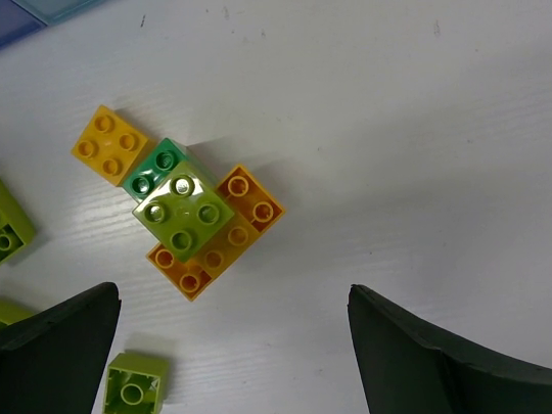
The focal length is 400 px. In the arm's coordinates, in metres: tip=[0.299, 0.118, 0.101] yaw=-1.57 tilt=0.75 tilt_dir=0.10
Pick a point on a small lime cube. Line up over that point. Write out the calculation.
Small lime cube: at (134, 386)
Where the gripper would land: (251, 256)
Gap right in the picture: about -0.068 m
Gap up in the picture: about -0.078 m
Picture right, in the arm's axes = (cos(yaw), sin(yaw)) = (cos(-1.57), sin(-1.57)) = (0.001, -1.000)
Picture up, in the arm's axes = (-sin(yaw), cos(yaw)) = (1.000, 0.001)
Move = gap right * picture right + gap up * picture up = -0.068 * (0.001, -1.000) + (-0.078) * (1.000, 0.001) = (-0.078, 0.068) m
Goal = tip + move = (0.299, 0.118) + (-0.078, 0.068) = (0.221, 0.186) m
Distance to move = sqrt((-0.078)^2 + 0.068^2) = 0.103 m
Lined up already (within 0.02 m)? 0.103 >= 0.02, so no
